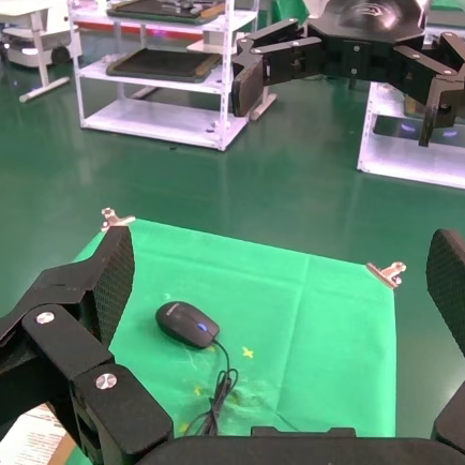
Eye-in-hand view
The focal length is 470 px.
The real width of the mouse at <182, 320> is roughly 53 mm.
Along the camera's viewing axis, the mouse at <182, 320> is 669 mm out.
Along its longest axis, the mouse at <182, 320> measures 91 mm.
